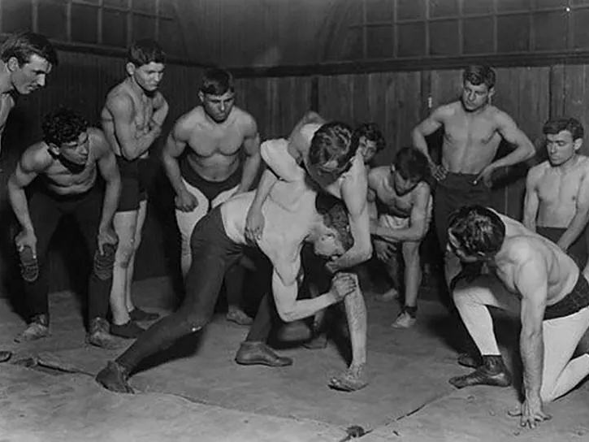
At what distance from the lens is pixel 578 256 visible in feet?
17.4

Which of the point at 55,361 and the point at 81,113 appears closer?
the point at 55,361

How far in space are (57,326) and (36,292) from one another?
1.36ft

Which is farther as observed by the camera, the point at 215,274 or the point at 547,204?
the point at 547,204

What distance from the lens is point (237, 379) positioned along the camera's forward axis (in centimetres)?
429

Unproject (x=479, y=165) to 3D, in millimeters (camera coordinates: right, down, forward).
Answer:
(1192, -358, 5686)

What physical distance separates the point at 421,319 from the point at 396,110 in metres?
1.76

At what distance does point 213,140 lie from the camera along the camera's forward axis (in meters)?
5.20

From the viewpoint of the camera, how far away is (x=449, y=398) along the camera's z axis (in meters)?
3.96

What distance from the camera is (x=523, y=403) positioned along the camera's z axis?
12.3ft

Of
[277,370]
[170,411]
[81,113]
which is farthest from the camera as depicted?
[81,113]

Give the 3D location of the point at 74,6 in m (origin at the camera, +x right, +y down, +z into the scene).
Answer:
(-1.59, -1.55, 6.35)

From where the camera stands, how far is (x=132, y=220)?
5.06 meters

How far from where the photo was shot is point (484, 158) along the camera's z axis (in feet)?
18.6

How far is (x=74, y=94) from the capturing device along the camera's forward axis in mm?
6279

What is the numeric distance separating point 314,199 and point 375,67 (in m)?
2.98

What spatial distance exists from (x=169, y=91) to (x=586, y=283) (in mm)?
4122

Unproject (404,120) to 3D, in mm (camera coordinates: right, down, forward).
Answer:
(829, -753, 6629)

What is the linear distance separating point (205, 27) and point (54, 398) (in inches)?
175

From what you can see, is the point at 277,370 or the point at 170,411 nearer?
the point at 170,411

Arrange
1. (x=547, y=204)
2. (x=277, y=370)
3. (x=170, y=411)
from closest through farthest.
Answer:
(x=170, y=411) < (x=277, y=370) < (x=547, y=204)

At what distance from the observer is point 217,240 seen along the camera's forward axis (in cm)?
405

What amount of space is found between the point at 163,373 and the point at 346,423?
1.12 meters
